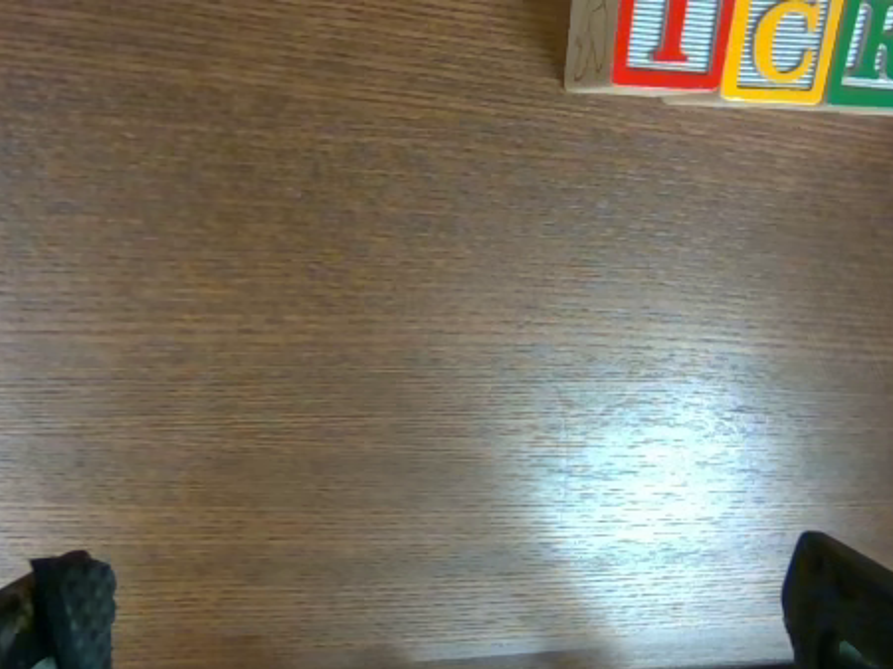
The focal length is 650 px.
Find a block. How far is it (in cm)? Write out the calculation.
Location: (646, 42)
Endpoints: (569, 47), (725, 47)
Size in pixels = 725 - 569 = 156 px
Actual size ~ 4.0 cm
Distance from the camera = focal length * actual size / size in pixels = 650 * 4.0 / 156 = 16.7 cm
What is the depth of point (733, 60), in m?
0.161
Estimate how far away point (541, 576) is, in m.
0.241
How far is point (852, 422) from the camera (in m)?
0.243
